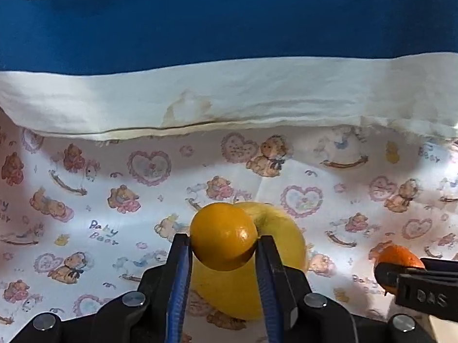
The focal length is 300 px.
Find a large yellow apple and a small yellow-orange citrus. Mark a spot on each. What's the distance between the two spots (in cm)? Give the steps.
Large yellow apple: at (288, 239), depth ≈ 18.9 cm
Small yellow-orange citrus: at (224, 236), depth ≈ 11.3 cm
Offset in the image plane ≈ 4.8 cm
Depth offset = 18.9 - 11.3 = 7.6 cm
Distance = sqrt(offset in the image plane^2 + depth offset^2) = sqrt(4.8^2 + 7.6^2) = 9.0 cm
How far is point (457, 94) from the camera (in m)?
0.12
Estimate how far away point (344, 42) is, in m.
0.16
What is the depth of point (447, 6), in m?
0.11
